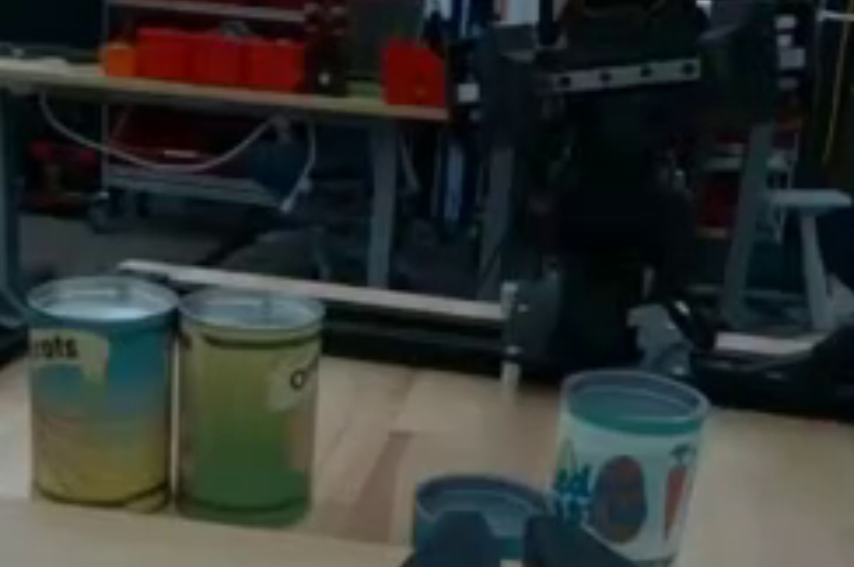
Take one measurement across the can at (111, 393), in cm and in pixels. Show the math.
True span ≈ 6.2 cm
Edge pixels: (33, 393), (169, 393)
Apparent span = 169 - 33 = 136 px
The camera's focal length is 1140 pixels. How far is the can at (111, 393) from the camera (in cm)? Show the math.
Distance from the camera = focal length × true span / apparent span = 1140 × 6.2 / 136 = 52.0 cm
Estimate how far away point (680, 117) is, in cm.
57.2
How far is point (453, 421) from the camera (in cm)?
67.7
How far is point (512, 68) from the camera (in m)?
0.563
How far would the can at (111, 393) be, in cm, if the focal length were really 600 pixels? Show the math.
Distance from the camera = focal length × true span / apparent span = 600 × 6.2 / 136 = 27.4 cm
